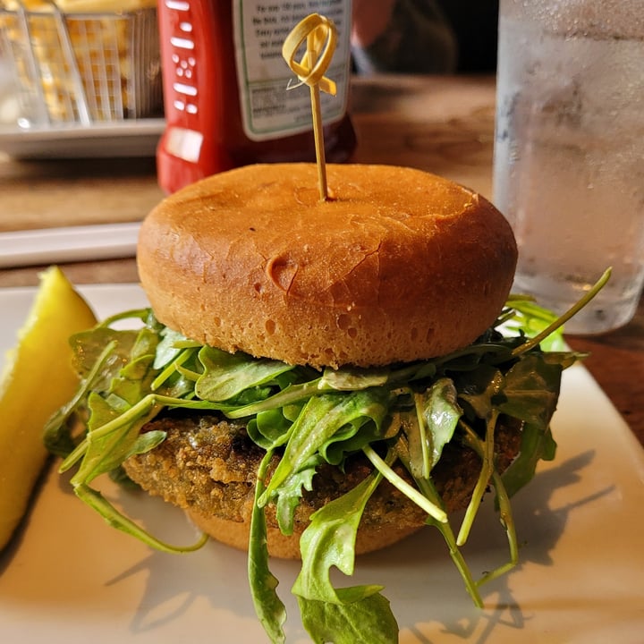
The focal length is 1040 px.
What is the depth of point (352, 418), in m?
0.277
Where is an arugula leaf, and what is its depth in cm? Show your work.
Position in the image: (262, 570)
Opposite edges: (266, 453), (275, 643)
Apparent size = sqrt((275 - 266)**2 + (643 - 453)**2) = 190 px
Physical size ~ 5.1 cm
Distance from the camera = focal length * physical size / apparent size = 1040 * 5.1 / 190 = 27.9 cm
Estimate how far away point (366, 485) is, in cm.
28.2
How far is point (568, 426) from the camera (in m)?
0.360
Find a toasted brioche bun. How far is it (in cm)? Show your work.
Position in the image: (328, 263)
Opposite edges: (138, 260), (513, 268)
Apparent size = sqrt((513 - 138)**2 + (268 - 260)**2) = 375 px
Physical size ~ 10.4 cm
Distance from the camera = focal length * physical size / apparent size = 1040 * 10.4 / 375 = 28.8 cm
